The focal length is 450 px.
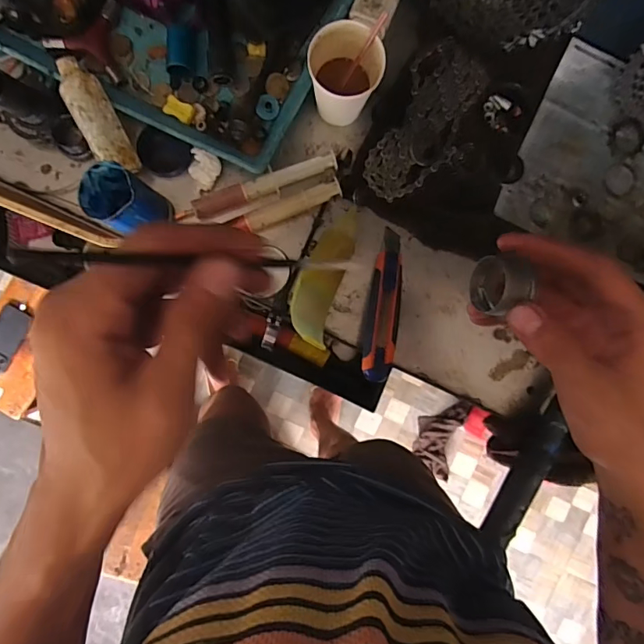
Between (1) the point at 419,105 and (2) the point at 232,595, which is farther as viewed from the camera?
(1) the point at 419,105

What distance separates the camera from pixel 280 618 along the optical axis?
10.75 inches

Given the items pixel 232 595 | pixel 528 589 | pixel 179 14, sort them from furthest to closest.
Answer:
pixel 528 589, pixel 179 14, pixel 232 595

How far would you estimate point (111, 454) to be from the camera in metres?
0.180

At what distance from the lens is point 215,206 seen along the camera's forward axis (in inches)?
19.08

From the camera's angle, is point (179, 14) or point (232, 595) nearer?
point (232, 595)

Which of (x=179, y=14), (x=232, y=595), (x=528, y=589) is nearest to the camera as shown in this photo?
(x=232, y=595)

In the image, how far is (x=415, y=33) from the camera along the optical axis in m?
0.505

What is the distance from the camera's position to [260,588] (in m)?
0.307

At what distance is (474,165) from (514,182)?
0.050 metres

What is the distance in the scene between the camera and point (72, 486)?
0.634 feet

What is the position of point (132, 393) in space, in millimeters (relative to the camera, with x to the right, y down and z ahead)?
(-75, 28, 180)

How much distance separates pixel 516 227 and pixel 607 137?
14.5cm

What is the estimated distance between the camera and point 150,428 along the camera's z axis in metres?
0.179

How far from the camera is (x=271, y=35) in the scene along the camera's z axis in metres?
0.470

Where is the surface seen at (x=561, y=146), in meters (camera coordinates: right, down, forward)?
(0.269, -0.197, 0.510)

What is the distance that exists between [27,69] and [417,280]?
0.472 m

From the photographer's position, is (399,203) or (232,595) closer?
(232,595)

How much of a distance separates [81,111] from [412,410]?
1.213 m

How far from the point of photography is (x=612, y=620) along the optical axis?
11.89 inches

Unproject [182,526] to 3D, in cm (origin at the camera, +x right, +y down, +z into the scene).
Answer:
(-14.4, 21.1, 46.8)

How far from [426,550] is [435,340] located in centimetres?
22.6

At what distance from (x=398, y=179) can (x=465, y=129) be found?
0.305 ft
